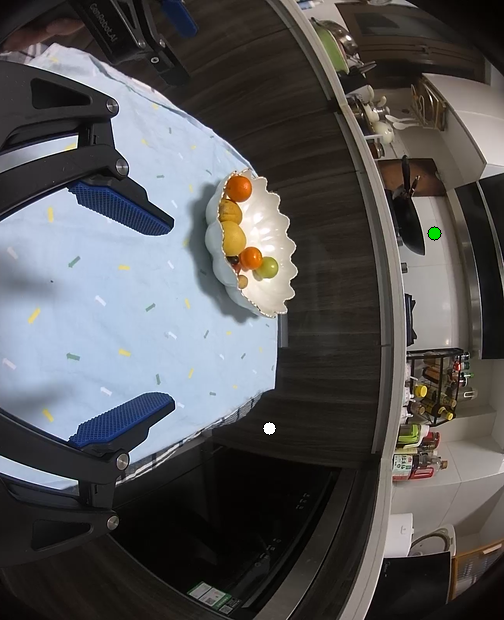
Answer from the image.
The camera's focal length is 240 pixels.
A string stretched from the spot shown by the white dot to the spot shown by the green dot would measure 126.3 centimeters.
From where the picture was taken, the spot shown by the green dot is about 89.4 centimeters away.
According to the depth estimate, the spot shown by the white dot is 79.0 centimeters from the camera.
